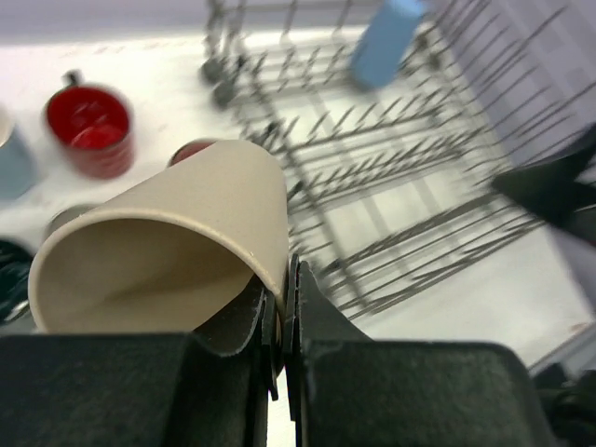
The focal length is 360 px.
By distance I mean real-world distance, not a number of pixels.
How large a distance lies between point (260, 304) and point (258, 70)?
0.554 meters

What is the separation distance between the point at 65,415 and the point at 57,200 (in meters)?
0.503

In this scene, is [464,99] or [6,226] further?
[464,99]

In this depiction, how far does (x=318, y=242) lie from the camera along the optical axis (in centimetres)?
54.0

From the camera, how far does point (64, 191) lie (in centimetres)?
45.0

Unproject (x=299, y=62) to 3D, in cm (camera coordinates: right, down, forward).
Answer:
(-0.8, -28.9, 64.0)

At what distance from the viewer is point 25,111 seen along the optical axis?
0.466 metres

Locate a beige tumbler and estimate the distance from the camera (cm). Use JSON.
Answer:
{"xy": [159, 242], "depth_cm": 16.1}

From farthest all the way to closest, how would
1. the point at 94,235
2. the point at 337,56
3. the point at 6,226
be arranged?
the point at 337,56
the point at 6,226
the point at 94,235

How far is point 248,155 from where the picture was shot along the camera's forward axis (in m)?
0.177

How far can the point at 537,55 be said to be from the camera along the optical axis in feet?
2.205

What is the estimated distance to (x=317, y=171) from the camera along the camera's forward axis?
578 millimetres

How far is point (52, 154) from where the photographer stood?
1.507ft

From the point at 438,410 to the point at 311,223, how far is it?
0.516 metres

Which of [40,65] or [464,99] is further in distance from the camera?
[464,99]

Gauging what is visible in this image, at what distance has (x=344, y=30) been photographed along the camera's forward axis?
0.707 metres

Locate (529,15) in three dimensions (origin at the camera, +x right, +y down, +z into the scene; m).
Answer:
(0.418, -0.391, 0.665)

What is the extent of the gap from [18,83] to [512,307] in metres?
0.821
